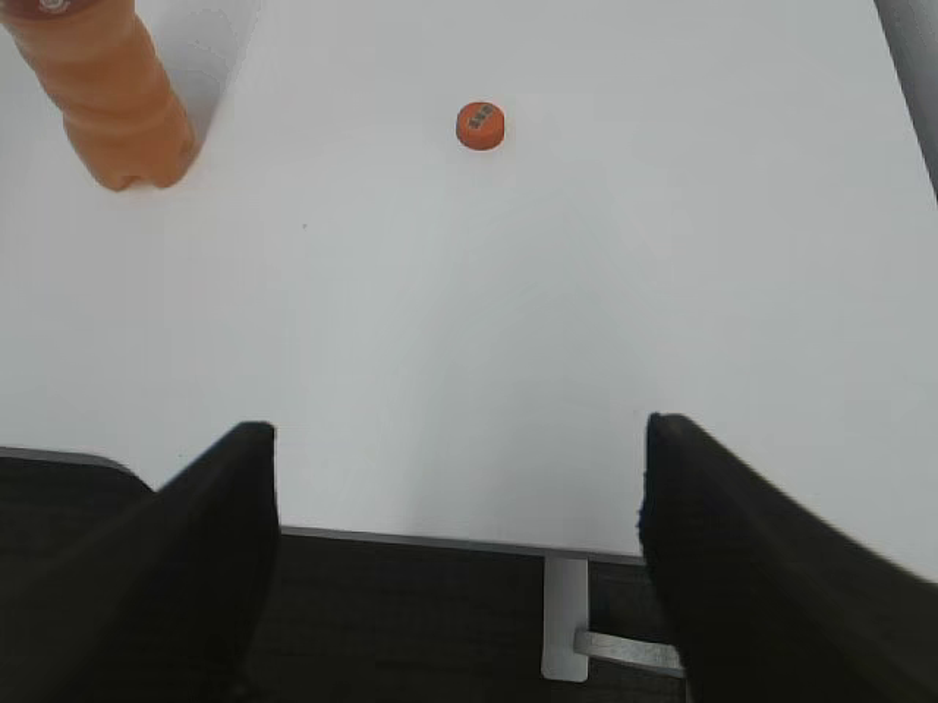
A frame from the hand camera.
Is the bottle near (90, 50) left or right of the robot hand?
Left

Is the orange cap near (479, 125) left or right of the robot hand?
Right

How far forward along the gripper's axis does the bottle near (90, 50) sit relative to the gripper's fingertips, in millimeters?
252 millimeters

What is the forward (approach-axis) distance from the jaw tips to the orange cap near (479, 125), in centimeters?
33.9 centimeters

